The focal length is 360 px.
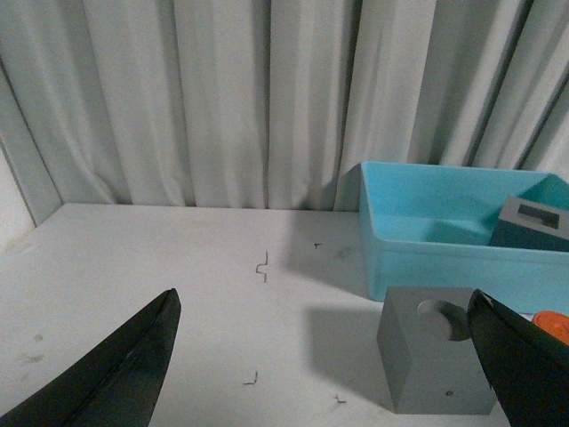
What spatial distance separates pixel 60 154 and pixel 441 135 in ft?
2.102

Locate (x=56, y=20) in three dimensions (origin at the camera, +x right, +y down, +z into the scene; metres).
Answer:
(-0.320, -0.278, 0.494)

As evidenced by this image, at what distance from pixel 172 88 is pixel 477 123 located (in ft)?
1.594

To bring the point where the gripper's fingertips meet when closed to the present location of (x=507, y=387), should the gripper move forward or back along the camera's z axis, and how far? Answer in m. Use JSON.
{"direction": "back", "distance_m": 0.017}

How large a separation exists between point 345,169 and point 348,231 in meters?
0.105

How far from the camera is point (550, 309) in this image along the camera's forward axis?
432mm

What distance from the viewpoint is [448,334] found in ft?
1.075

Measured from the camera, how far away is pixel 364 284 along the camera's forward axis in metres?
0.491

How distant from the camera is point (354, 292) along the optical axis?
477 mm

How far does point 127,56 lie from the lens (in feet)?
1.654

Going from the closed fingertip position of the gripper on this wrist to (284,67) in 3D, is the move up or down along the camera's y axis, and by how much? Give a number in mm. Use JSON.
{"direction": "up", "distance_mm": 237}

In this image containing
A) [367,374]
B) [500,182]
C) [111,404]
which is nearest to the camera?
[111,404]

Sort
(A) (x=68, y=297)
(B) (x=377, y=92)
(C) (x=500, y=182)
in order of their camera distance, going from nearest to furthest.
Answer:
1. (A) (x=68, y=297)
2. (B) (x=377, y=92)
3. (C) (x=500, y=182)

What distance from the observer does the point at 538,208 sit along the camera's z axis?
494 millimetres

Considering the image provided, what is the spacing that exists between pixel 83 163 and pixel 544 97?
743mm

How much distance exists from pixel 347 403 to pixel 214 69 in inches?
18.12

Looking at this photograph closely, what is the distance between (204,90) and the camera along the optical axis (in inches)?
20.87

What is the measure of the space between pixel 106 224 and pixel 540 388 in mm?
645

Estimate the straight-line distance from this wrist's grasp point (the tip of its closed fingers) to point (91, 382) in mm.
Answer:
58

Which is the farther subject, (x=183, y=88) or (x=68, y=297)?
(x=183, y=88)

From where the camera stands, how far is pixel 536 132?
568mm

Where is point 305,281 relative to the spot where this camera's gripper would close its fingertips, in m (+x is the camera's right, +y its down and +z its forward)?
(0.021, 0.066, 0.394)

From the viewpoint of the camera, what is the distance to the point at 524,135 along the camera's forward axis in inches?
22.02

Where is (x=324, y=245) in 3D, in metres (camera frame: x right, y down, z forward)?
(0.065, 0.043, 0.563)

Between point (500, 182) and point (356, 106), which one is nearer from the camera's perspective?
point (356, 106)

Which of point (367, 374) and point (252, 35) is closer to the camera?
point (367, 374)

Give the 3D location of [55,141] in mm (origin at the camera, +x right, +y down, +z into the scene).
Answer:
(-380, -128, 584)
